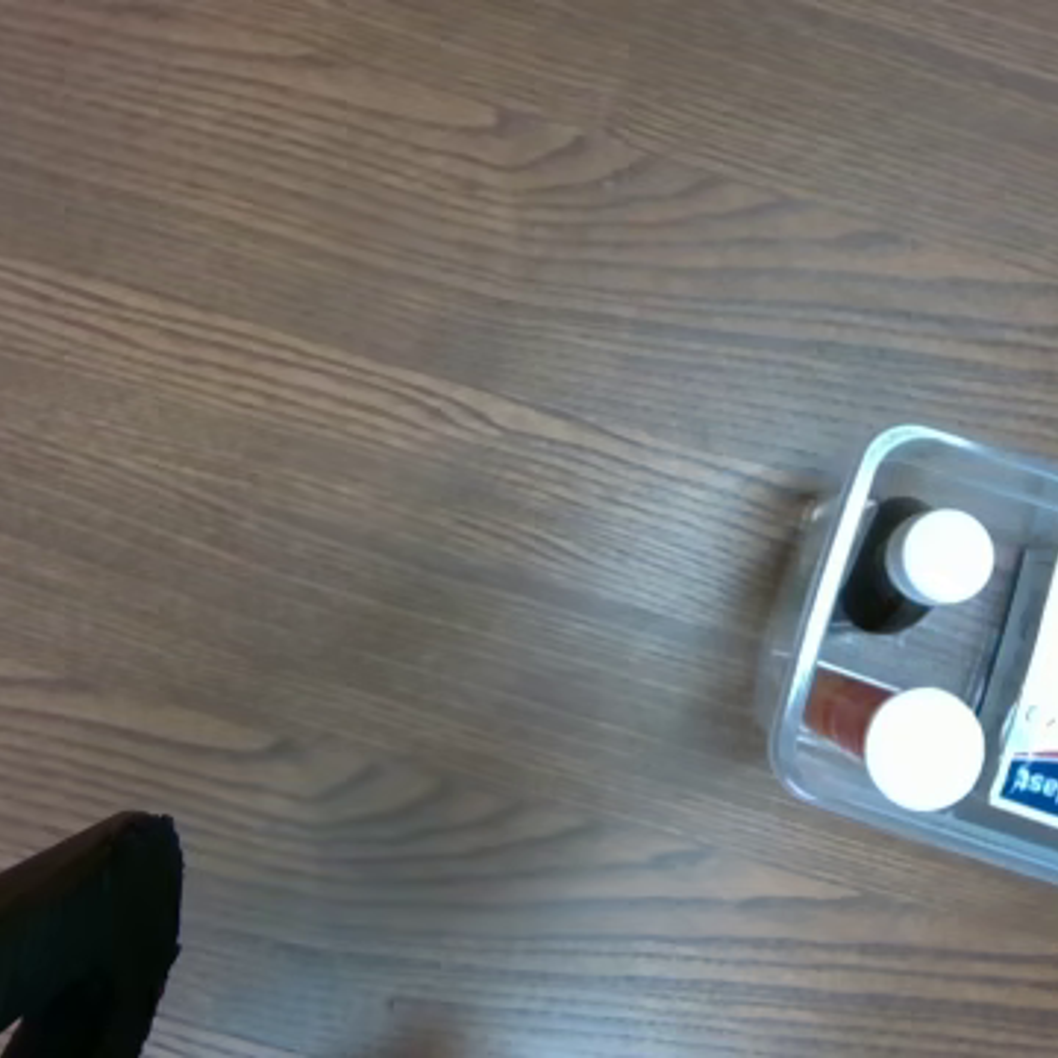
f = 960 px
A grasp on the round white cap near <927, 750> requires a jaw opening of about 0.034 m.
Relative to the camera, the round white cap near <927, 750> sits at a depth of 0.271 m.
